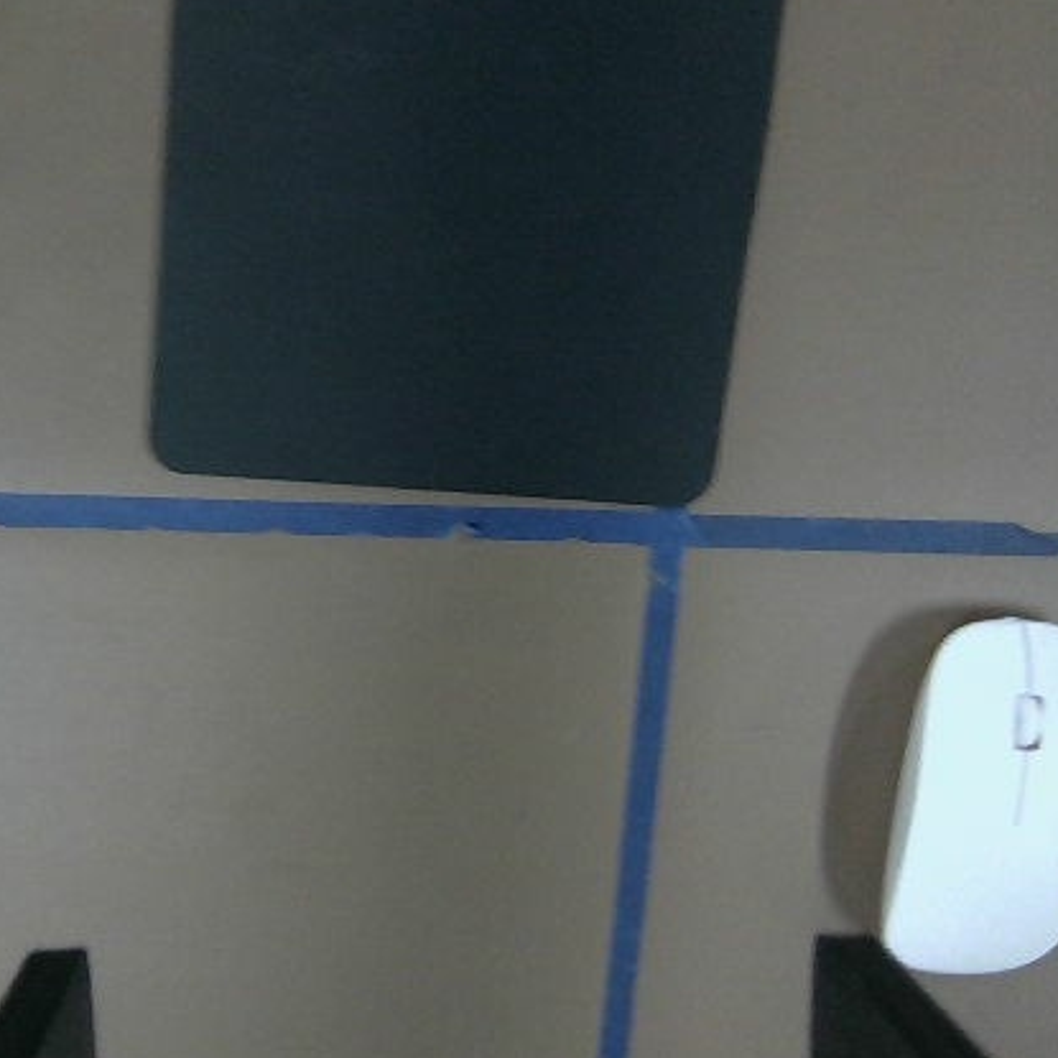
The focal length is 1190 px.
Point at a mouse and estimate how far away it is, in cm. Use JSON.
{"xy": [1010, 743], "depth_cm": 33.2}
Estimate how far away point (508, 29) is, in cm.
31.5
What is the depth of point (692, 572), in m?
0.349
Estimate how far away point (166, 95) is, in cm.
32.0
